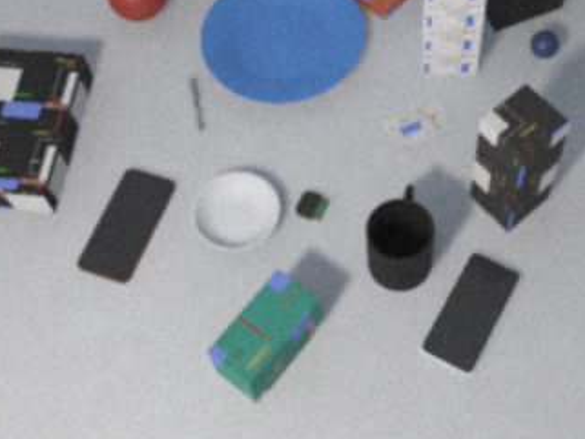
From the plate located at (283, 37) to the box located at (454, 4) it is 29 centimeters.
The camera is separated from the plate located at (283, 37) by 141 centimeters.
Of the point at (243, 345) and the point at (400, 153), the lower depth value goes to the point at (243, 345).
The distance between the camera and the point at (540, 359) comes out to 118 centimeters.
The point at (62, 212) lies at a distance from the point at (523, 17) of about 68 centimeters.
As far as I can tell, the box located at (454, 4) is 122 centimeters from the camera.
